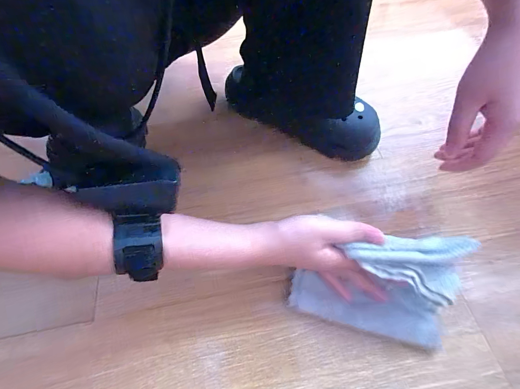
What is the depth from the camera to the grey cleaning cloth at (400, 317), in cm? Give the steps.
Edges: (289, 292), (459, 292)
Actual span parallel to the image plane: about 16.4 cm
Span in pixels = 459 - 289 = 170 px
Focal length: about 300 px
Depth = focal length * actual span / span in pixels = 300 * 16.4 / 170 = 28.9 cm
